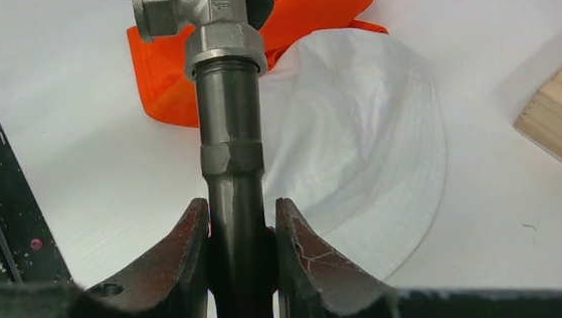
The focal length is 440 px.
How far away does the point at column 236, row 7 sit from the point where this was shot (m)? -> 0.131 m
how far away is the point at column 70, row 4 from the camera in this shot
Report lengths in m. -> 0.494 m
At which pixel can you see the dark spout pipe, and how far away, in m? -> column 232, row 126, 0.120 m
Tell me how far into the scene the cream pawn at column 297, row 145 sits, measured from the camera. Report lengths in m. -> cream pawn not visible
